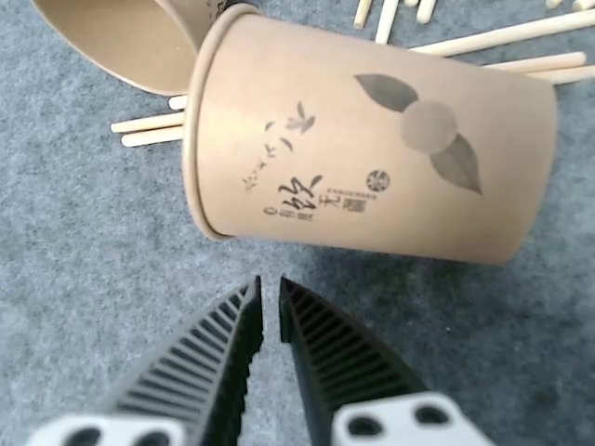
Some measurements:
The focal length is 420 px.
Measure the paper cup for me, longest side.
~0.080 m
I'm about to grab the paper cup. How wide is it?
~0.049 m
